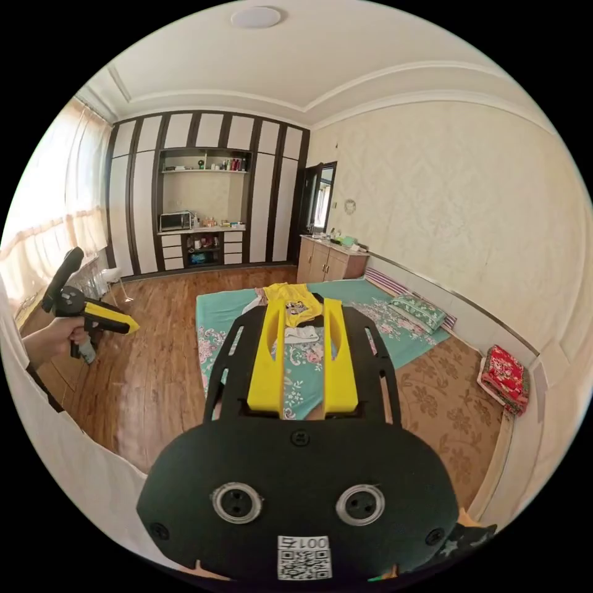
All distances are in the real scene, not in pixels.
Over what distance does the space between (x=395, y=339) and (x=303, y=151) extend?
14.325ft

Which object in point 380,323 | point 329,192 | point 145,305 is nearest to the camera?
point 380,323

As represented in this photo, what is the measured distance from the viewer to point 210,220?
350.5 cm

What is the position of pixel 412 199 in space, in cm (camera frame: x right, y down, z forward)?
(148.5, -129.9, 166.8)

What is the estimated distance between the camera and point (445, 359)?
107.8 cm

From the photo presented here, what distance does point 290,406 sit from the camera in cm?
70.4

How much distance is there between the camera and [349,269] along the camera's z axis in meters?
2.372

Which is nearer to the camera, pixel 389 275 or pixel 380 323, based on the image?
pixel 380 323

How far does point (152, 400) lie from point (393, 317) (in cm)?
237.0

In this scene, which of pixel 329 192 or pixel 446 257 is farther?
pixel 329 192

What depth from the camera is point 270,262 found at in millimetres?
4198

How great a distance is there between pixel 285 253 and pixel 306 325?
335.9 cm

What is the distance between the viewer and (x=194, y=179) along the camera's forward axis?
114.02 inches

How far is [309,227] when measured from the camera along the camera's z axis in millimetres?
3448

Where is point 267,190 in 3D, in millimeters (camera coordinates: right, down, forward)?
(-627, -2504, 3382)

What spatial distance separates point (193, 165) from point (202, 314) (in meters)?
3.793

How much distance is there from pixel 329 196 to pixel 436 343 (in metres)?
3.068

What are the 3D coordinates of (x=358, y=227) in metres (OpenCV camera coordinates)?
(1.026, -1.223, 2.568)

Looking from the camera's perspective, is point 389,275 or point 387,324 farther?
point 389,275

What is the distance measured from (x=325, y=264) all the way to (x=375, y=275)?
0.802 metres

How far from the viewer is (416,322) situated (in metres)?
1.502

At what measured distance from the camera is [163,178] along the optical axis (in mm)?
2506

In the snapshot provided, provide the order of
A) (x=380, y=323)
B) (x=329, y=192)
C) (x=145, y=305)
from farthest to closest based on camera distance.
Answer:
(x=329, y=192) > (x=145, y=305) > (x=380, y=323)
